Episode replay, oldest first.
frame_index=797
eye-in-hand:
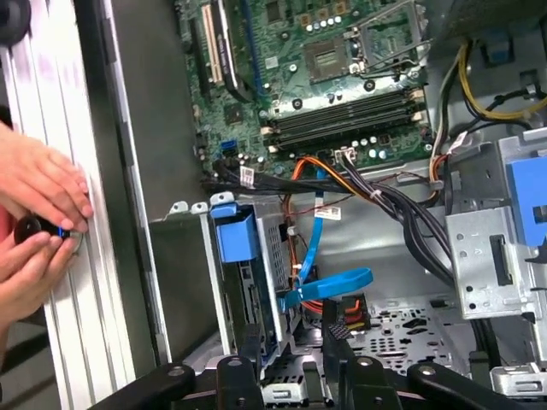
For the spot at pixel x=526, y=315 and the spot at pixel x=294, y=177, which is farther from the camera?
The spot at pixel x=294, y=177
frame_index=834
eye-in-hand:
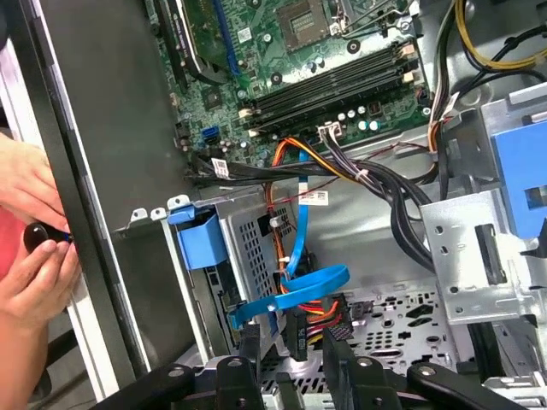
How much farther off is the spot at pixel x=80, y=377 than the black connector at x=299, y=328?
119.1 centimeters
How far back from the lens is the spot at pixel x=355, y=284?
34.4 centimeters
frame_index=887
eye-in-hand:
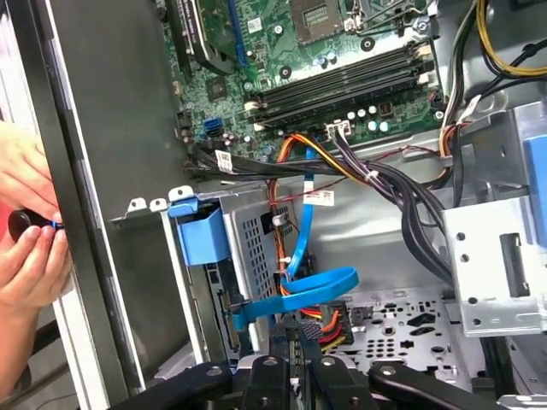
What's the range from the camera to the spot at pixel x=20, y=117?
46.6 centimeters
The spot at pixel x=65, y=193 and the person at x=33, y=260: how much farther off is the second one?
18.9 centimeters
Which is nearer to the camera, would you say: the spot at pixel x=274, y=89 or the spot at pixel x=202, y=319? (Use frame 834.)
The spot at pixel x=202, y=319
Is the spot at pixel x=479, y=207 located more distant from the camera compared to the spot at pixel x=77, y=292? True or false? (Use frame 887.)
False
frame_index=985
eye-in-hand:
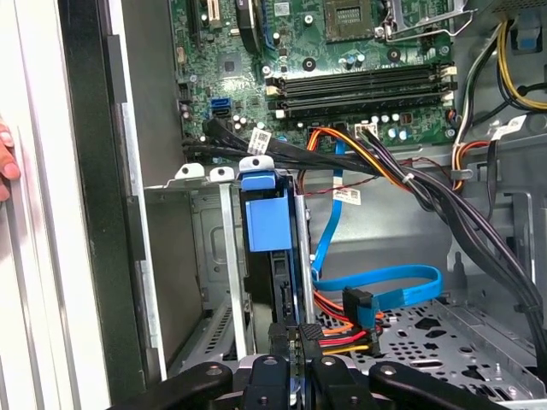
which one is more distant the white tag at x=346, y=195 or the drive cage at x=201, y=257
The drive cage
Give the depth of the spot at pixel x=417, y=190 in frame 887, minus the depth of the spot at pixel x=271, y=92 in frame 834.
-10.2 centimeters
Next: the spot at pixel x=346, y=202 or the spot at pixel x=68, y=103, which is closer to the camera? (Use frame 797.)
The spot at pixel x=346, y=202
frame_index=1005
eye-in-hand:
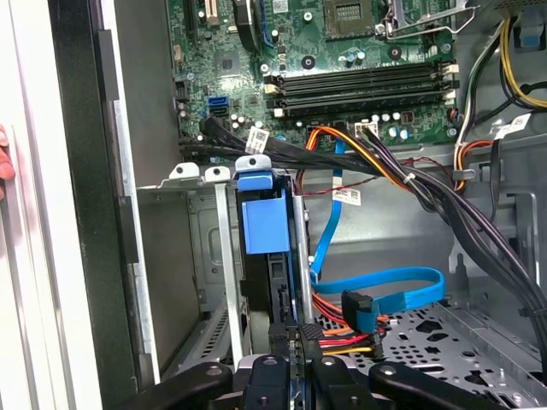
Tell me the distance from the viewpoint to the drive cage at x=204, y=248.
32.6 centimeters
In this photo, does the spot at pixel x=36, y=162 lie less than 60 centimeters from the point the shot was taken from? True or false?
True
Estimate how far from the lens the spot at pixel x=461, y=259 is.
26.0 centimeters
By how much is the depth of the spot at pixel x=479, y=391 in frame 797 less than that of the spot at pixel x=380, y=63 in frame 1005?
19.5 centimeters
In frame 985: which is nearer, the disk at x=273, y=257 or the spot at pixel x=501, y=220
The disk at x=273, y=257
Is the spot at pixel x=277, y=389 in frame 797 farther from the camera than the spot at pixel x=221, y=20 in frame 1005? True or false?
False
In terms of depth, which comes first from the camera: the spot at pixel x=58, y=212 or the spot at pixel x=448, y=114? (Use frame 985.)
The spot at pixel x=448, y=114
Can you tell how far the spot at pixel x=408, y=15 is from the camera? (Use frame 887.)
27.3 centimeters
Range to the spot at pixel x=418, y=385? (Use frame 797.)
10.8 centimeters
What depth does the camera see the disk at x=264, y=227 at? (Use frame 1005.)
16.6 centimeters
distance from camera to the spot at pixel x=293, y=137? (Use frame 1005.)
29.9 centimeters
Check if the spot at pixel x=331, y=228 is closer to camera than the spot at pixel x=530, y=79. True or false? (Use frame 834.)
False
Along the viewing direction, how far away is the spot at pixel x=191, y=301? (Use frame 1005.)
29.2 centimeters
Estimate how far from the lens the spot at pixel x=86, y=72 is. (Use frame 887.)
23.2 centimeters
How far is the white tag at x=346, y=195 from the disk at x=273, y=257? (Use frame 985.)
11.0 centimeters
